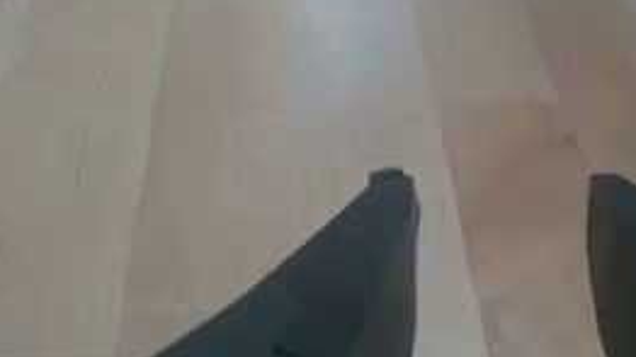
The spot at (367, 197) appears at a camera distance of 99 mm.
The spot at (430, 202) is at a depth of 245 mm.
For the spot at (71, 258) versus the spot at (489, 13), closer to the camera is the spot at (71, 258).
Seen from the camera, the spot at (156, 142) lies at a depth of 253 mm.
The spot at (367, 197) and the spot at (103, 207) sit about 151 mm from each other.
The distance of the spot at (71, 258) from the spot at (430, 202) is about 104 mm.
The camera sees the spot at (222, 219) at a depth of 235 mm.
The spot at (103, 207) sits 235 mm from the camera.
